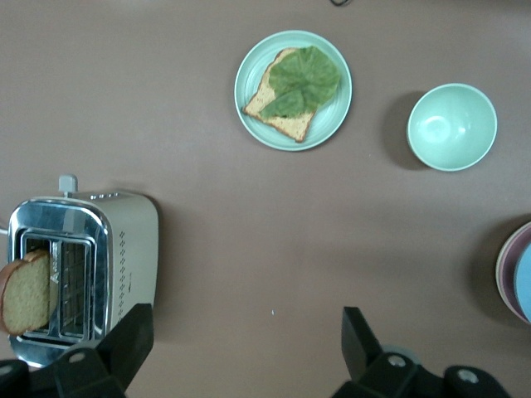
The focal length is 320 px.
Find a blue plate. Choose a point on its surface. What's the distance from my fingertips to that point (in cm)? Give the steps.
Where the fingertips would meet: at (247, 324), depth: about 16.4 cm
Blue plate: at (330, 115), depth: about 55.7 cm
Ahead = object depth - fingertip depth = 55.7 - 16.4 = 39.3 cm
Right of the fingertips: about 11.9 cm
Down from the fingertips: about -21.3 cm
Distance = sqrt(ahead^2 + right^2 + down^2) = sqrt(39.3^2 + 11.9^2 + (-21.3)^2) = 46.3 cm
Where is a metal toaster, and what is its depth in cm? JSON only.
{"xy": [98, 235], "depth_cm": 43.8}
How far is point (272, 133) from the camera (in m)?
0.568
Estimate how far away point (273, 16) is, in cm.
55.6
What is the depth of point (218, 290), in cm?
61.2
